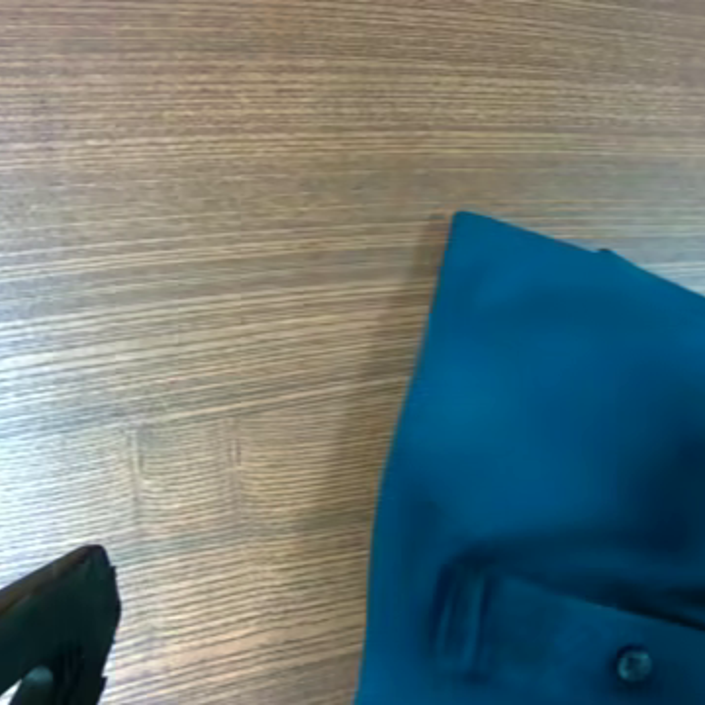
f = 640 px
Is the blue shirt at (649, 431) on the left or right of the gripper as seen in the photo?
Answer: Right!
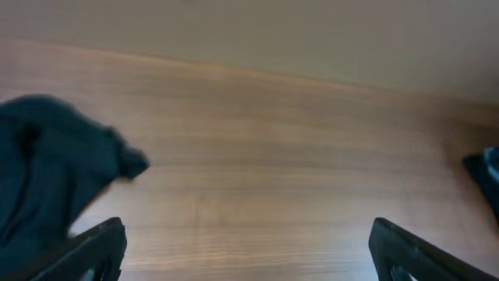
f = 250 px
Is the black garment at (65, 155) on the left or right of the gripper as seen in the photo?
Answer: Left!
